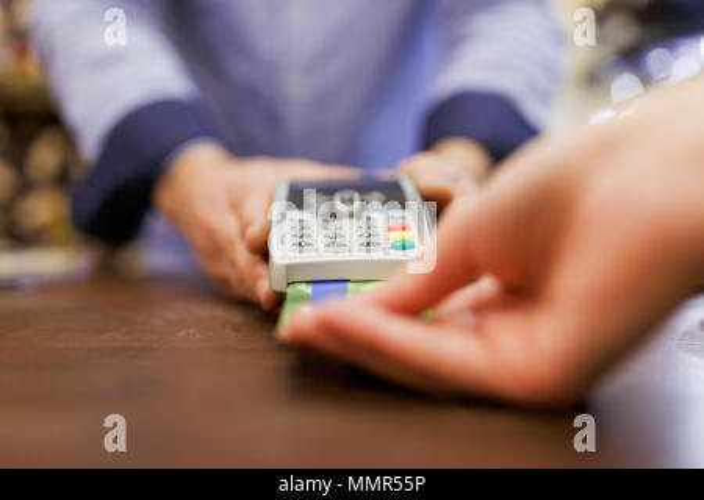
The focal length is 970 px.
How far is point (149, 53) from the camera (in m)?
0.711
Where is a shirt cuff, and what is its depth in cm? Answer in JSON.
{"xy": [133, 167], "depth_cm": 65.8}
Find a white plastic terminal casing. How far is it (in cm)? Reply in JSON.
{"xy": [351, 246], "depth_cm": 46.8}
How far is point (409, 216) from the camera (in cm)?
49.0
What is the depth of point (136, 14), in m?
0.754
